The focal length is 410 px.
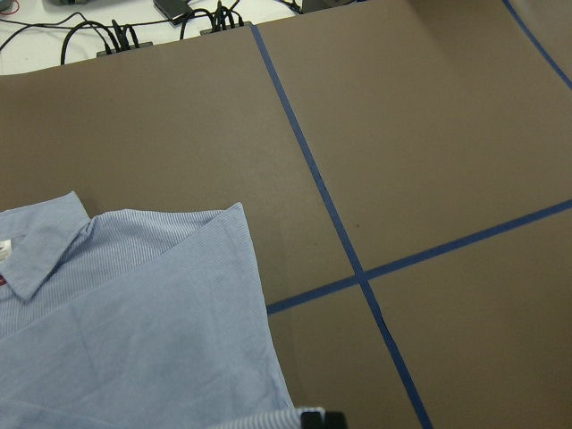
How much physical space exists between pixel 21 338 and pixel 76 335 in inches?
2.04

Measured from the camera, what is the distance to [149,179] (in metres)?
0.482

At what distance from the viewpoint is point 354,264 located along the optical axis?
450 millimetres

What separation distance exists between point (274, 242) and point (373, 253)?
0.358 feet

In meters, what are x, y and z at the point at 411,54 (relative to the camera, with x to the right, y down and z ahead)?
(0.179, -0.227, 0.593)

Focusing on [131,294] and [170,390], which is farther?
[131,294]

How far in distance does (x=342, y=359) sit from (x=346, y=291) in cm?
6.8

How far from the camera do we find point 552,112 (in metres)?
0.558

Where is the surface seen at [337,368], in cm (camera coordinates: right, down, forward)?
(4.9, 15.1, 40.2)

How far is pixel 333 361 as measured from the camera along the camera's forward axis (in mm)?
404

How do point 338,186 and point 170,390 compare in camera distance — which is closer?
point 170,390

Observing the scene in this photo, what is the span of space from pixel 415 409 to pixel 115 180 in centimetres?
39.9

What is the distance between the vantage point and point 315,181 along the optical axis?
19.41 inches

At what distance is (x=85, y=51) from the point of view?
2.318ft

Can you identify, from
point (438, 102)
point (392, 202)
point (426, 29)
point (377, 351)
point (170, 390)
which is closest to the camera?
point (170, 390)

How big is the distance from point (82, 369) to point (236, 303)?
0.501 ft

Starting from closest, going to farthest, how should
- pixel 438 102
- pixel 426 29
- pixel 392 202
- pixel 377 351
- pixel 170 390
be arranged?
pixel 170 390, pixel 377 351, pixel 392 202, pixel 438 102, pixel 426 29

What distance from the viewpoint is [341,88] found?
0.559 metres

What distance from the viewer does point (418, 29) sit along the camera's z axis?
0.617m

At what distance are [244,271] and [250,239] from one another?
0.036 m

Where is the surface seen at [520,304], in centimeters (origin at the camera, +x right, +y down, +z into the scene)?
(24.8, 9.7, 43.9)

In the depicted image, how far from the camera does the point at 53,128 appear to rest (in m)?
0.507
